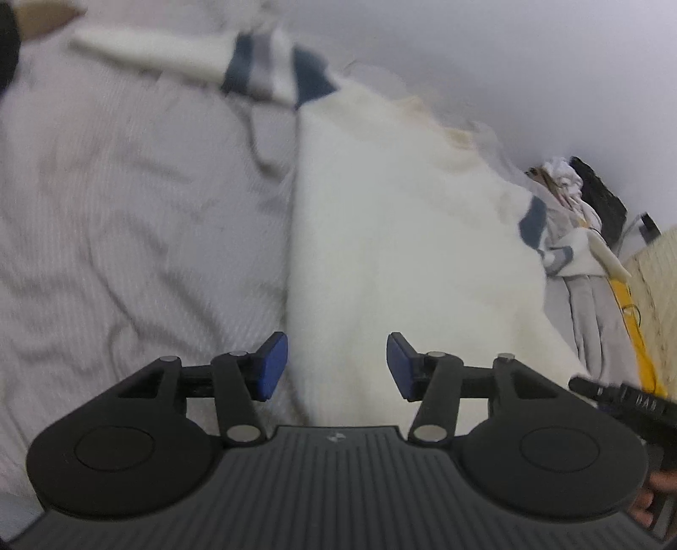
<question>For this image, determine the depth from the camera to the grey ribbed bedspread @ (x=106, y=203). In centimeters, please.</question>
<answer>23.7 cm</answer>
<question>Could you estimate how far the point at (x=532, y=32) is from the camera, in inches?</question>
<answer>34.4 in</answer>
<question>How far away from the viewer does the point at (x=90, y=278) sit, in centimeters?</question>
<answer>19.2 cm</answer>
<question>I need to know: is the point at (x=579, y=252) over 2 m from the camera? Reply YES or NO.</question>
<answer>NO</answer>
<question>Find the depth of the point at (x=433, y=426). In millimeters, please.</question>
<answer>65 mm</answer>
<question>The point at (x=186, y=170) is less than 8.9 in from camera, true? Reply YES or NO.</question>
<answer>NO</answer>
